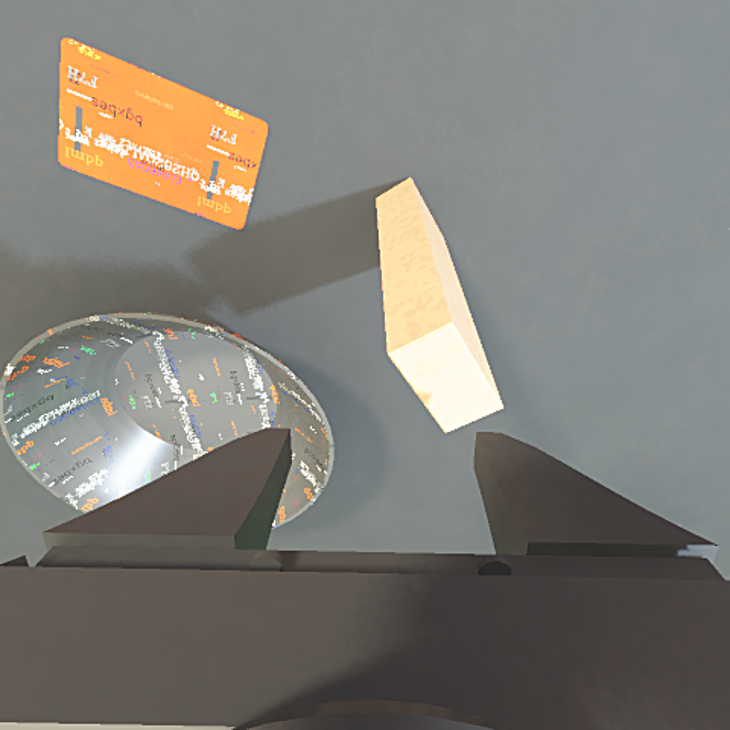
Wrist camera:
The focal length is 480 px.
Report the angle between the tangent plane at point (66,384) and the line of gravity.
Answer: 41°
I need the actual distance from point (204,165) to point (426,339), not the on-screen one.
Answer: 16.3 cm
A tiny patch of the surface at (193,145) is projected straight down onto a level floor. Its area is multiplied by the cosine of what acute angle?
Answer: 0°
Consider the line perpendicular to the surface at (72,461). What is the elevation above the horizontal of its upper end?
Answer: 37°
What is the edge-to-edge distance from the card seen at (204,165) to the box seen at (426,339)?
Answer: 5.7 cm
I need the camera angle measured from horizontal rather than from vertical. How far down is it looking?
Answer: 53°
